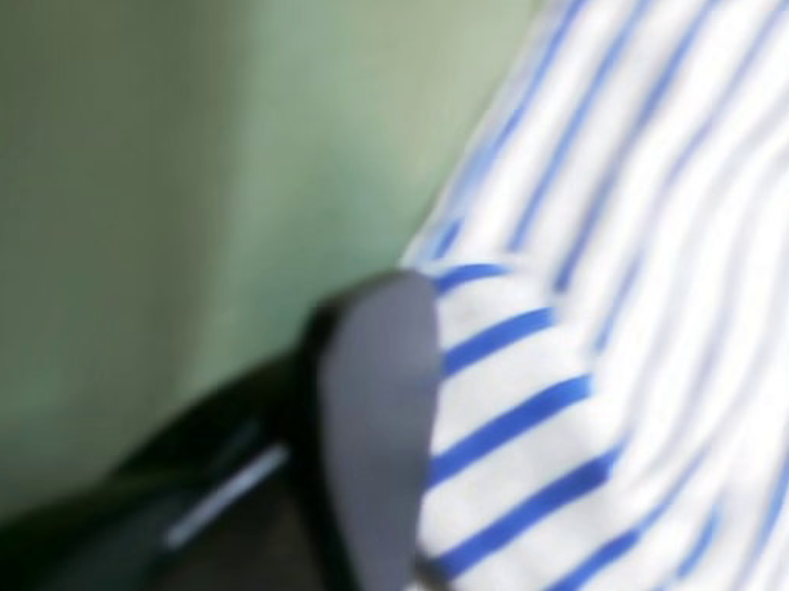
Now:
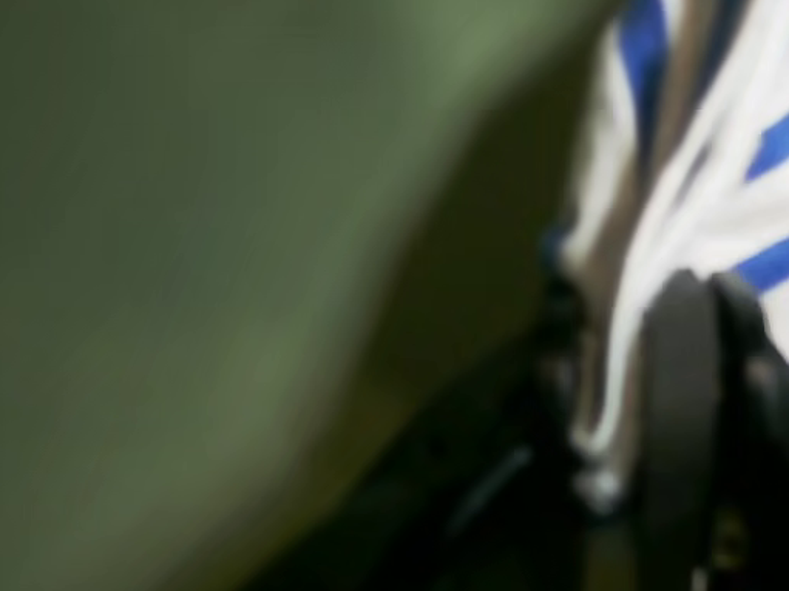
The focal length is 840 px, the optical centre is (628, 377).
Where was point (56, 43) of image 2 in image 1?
out of view
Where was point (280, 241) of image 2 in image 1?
out of view
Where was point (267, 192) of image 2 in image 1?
out of view
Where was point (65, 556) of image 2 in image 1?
out of view
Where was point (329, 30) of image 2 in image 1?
out of view
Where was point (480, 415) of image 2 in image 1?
on the gripper
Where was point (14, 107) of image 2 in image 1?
out of view
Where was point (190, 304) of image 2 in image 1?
out of view
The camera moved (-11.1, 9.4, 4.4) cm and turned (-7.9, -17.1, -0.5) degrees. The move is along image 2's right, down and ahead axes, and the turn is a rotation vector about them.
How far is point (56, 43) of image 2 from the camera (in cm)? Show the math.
Same point in image 1: out of view, so can't triangulate
Depth by eye ≈ 12.1 cm
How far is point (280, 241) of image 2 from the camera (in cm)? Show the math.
Same point in image 1: out of view, so can't triangulate
Depth by eye ≈ 13.0 cm
